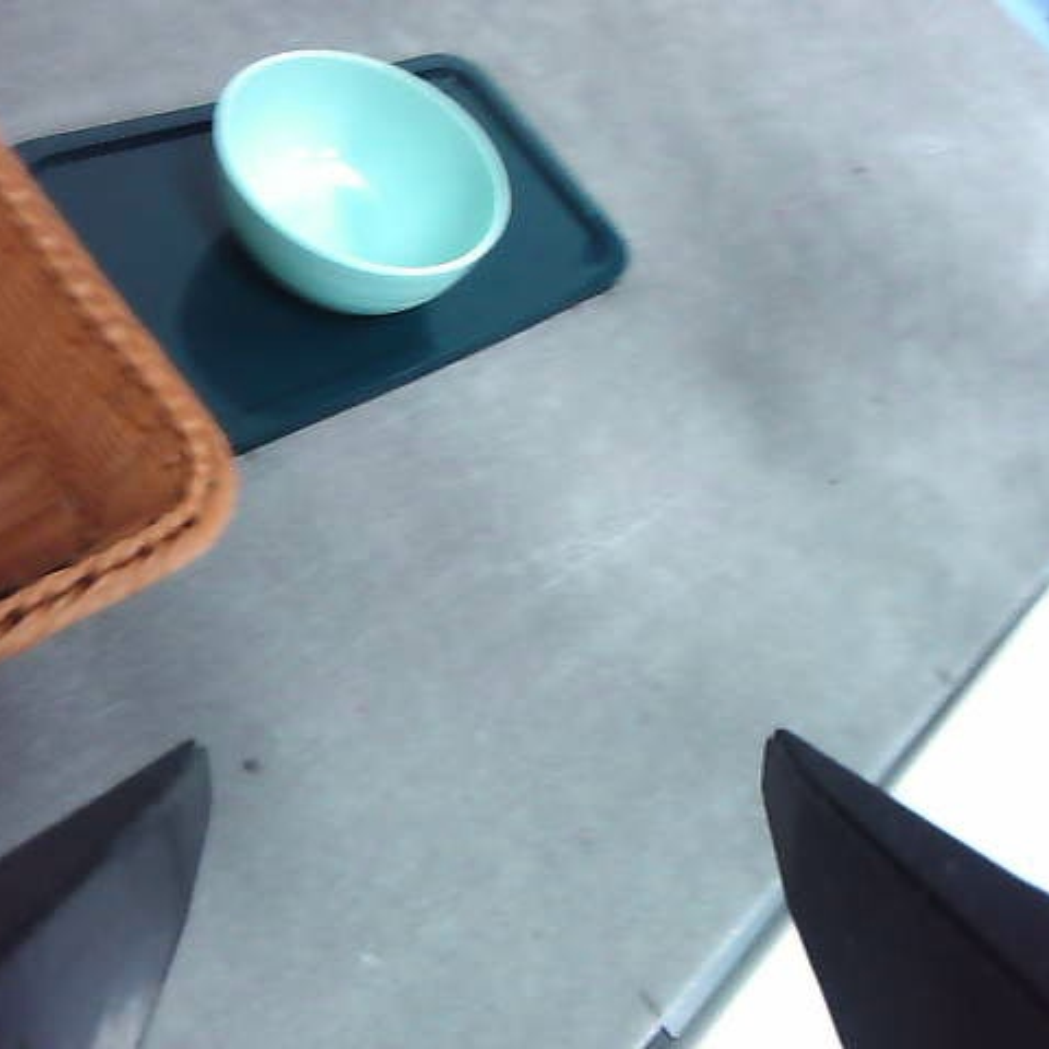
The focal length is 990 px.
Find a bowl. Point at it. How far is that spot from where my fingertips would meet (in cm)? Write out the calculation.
Where the fingertips would meet: pixel (498, 764), depth: about 12.3 cm
Bowl: pixel (361, 180), depth: about 46.6 cm
Ahead = object depth - fingertip depth = 46.6 - 12.3 = 34.3 cm
Right of the fingertips: about -6.2 cm
Down from the fingertips: about -19.2 cm
Total distance = sqrt(ahead^2 + right^2 + down^2) = sqrt(34.3^2 + (-6.2)^2 + (-19.2)^2) = 39.8 cm
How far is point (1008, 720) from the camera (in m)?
0.469
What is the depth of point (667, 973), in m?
0.352
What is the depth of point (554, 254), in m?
0.502
